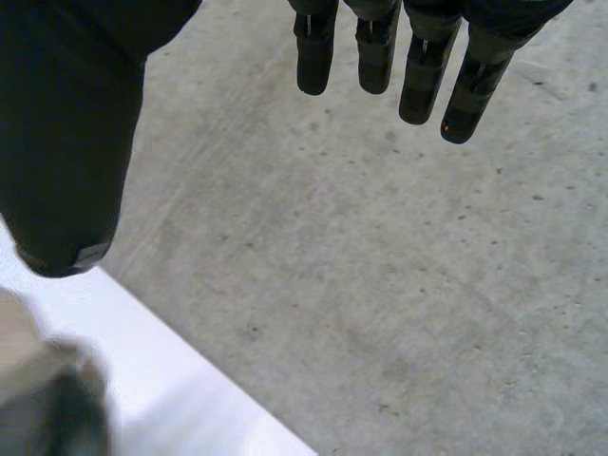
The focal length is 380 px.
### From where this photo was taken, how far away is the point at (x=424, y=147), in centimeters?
49.4 centimeters.

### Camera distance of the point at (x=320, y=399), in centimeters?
50.8 centimeters.

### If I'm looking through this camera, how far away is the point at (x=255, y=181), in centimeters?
52.9 centimeters.

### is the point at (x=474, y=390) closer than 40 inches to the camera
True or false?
True.

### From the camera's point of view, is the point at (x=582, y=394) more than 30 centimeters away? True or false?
True.

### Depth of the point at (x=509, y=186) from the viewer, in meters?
0.477 meters.

